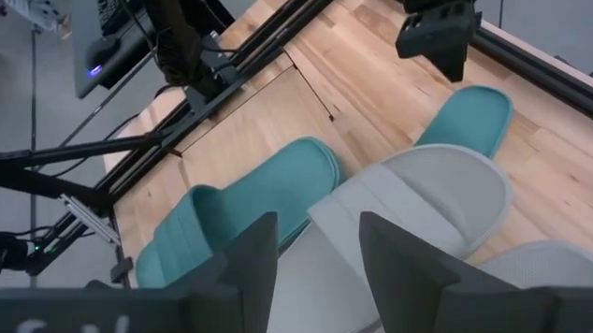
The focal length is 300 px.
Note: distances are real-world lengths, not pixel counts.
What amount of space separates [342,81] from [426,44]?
292 millimetres

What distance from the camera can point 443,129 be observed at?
0.401 m

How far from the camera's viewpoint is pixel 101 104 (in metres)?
2.662

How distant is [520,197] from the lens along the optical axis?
356mm

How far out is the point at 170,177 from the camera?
64.2 cm

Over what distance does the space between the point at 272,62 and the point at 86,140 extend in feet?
8.683

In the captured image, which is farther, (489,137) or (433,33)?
(489,137)

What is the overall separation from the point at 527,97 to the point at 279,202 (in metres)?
0.352

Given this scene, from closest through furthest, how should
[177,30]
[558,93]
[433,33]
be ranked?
1. [433,33]
2. [558,93]
3. [177,30]

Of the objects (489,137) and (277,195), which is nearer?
(277,195)

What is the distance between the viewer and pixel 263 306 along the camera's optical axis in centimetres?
7.6

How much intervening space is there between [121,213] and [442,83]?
27.28 inches

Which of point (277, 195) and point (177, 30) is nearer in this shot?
point (277, 195)

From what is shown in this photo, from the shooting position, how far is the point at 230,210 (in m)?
0.319

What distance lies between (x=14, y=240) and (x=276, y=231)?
2.937 ft

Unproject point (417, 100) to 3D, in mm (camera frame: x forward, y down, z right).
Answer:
(456, -99, 182)

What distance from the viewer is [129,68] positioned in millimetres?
839

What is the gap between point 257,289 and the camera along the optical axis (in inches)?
2.71

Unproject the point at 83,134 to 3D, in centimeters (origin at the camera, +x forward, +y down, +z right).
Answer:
(265.4, -28.6, -189.1)

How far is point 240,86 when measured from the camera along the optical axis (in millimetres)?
630

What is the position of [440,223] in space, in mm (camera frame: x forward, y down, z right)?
(207, 39, 98)

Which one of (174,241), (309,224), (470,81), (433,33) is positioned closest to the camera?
(433,33)

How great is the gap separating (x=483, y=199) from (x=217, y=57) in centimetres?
59.6
